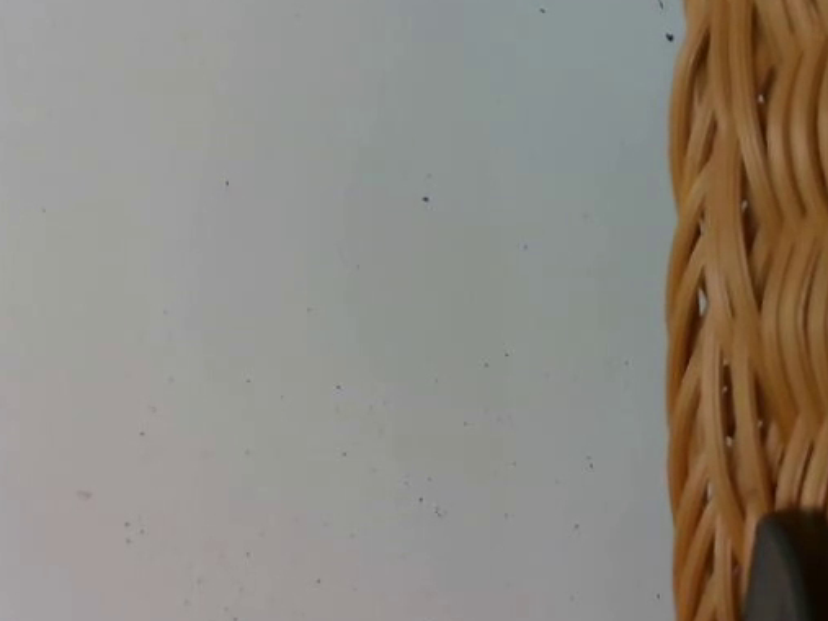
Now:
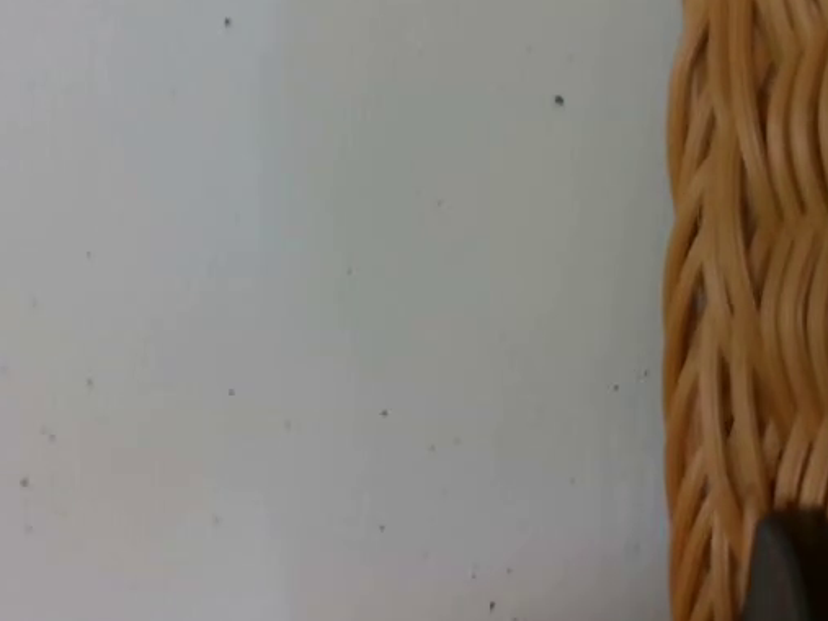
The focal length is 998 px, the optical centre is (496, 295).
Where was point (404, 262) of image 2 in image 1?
[339, 300]
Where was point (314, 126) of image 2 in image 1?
[278, 230]
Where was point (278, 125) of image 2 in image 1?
[258, 232]
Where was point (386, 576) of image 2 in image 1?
[348, 481]
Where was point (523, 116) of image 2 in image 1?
[402, 209]
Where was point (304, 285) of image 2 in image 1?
[282, 318]
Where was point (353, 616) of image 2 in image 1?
[331, 506]
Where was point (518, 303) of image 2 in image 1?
[412, 317]
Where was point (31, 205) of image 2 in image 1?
[133, 290]
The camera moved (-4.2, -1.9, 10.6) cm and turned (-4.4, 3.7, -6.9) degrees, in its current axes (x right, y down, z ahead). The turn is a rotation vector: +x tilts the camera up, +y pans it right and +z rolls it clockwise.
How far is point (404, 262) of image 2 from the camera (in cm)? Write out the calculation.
Same point in image 1: (339, 300)
Lens distortion: small
With the camera's turn undone = (339, 300) rotated by (4.4, -3.7, 6.9) degrees = (277, 200)
Disparity in x = 277 - 404 = -127 px
Pixels from centre = 277 - 496 = -219 px
Depth = (focal length * move right - pixels from centre * move ahead) / disparity = (998 * (-4.2) - (-219) * 10.6) / (-127) = (-4191.6 - (-2321.4)) / (-127) = -1870.2 / (-127) = 14.7 cm
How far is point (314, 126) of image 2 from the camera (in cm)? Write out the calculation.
Same point in image 1: (278, 230)
Lens distortion: small
With the camera's turn undone = (278, 230) rotated by (4.4, -3.7, 6.9) degrees = (222, 121)
Disparity in x = 222 - 314 = -92 px
Pixels from centre = 222 - 496 = -274 px
Depth = (focal length * move right - pixels from centre * move ahead) / disparity = (998 * (-4.2) - (-274) * 10.6) / (-92) = (-4191.6 - (-2904.4)) / (-92) = -1287.2 / (-92) = 14.0 cm
